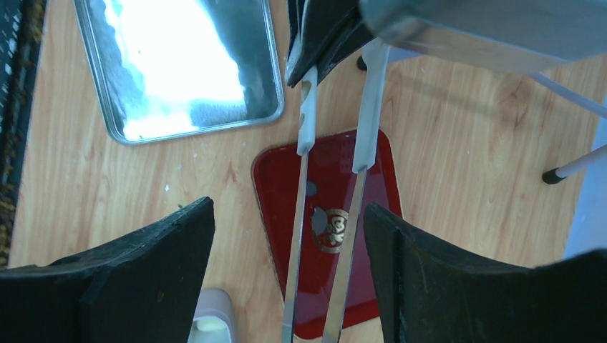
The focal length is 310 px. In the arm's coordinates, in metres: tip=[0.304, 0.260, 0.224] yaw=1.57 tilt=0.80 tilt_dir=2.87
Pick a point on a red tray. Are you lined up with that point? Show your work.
Red tray: at (331, 176)
Where the gripper would land if lowered vertically: (249, 166)
Error right in the picture ≈ 0.097 m
Error up in the picture ≈ -0.015 m
Picture right, in the arm's axes = (cos(yaw), sin(yaw)) = (cos(1.57), sin(1.57)) = (0.001, 1.000)
Picture up, in the arm's axes = (-sin(yaw), cos(yaw)) = (-1.000, 0.001)
Move = error right · picture right + error up · picture up = 0.097 · (0.001, 1.000) + (-0.015) · (-1.000, 0.001) = (0.015, 0.097) m
New position = tip + move = (0.304, 0.260) + (0.015, 0.097) = (0.319, 0.357) m
Distance to move = √(0.015² + 0.097²) = 0.098 m
Lined up (within 0.02 m)? 0.098 ≥ 0.02, so no
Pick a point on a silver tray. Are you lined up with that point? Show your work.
Silver tray: at (182, 53)
Where the gripper would land if lowered vertically: (249, 166)
Error right in the picture ≈ -0.066 m
Error up in the picture ≈ 0.123 m
Picture right, in the arm's axes = (cos(yaw), sin(yaw)) = (cos(1.57), sin(1.57)) = (0.001, 1.000)
Picture up, in the arm's axes = (-sin(yaw), cos(yaw)) = (-1.000, 0.001)
Move = error right · picture right + error up · picture up = -0.066 · (0.001, 1.000) + 0.123 · (-1.000, 0.001) = (-0.123, -0.066) m
New position = tip + move = (0.304, 0.260) + (-0.123, -0.066) = (0.181, 0.194) m
Distance to move = √((-0.123)² + (-0.066)²) = 0.140 m
Lined up (within 0.02 m)? 0.140 ≥ 0.02, so no
